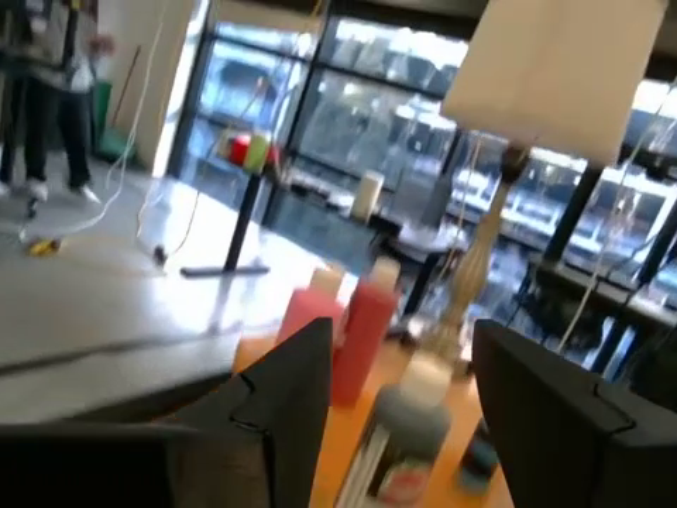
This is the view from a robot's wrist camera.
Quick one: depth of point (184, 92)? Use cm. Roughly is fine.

approximately 490 centimetres

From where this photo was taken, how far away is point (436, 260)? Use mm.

approximately 2357 millimetres

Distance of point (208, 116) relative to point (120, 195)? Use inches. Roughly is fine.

approximately 56 inches

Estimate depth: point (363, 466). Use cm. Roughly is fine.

approximately 28 centimetres

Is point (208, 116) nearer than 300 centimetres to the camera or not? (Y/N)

N

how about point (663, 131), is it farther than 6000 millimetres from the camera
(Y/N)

N

